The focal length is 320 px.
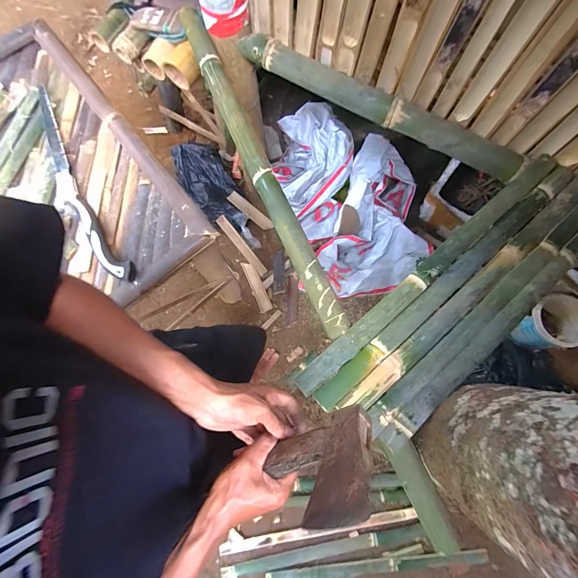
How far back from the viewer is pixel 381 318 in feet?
1.972

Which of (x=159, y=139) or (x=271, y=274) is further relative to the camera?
(x=159, y=139)

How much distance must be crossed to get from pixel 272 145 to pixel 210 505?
142.8 cm

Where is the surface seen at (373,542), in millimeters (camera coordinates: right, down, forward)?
(292, 875, 1100)

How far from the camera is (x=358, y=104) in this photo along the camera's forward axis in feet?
2.504

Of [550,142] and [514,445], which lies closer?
[514,445]

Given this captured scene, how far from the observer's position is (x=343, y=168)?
1.256 meters

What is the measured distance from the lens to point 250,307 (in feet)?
4.497

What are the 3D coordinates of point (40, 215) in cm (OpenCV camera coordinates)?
(-23.7, -7.0, 30.4)

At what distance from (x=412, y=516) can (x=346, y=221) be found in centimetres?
111.5

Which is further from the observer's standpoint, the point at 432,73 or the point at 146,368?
the point at 432,73

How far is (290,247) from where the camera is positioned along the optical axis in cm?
63.8

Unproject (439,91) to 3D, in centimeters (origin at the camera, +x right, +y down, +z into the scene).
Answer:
(34.3, -44.9, 72.5)

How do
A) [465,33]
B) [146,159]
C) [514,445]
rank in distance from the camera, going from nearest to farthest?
[514,445] < [465,33] < [146,159]

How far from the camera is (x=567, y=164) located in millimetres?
699

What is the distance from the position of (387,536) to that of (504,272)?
100.9 centimetres

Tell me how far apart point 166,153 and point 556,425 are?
1772mm

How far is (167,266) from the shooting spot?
0.720 meters

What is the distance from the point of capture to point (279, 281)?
4.482ft

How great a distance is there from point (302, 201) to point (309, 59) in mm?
529

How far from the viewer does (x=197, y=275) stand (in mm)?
1418

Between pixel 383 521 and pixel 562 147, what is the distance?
122.6 cm

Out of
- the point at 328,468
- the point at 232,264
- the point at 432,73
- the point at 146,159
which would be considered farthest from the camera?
the point at 232,264
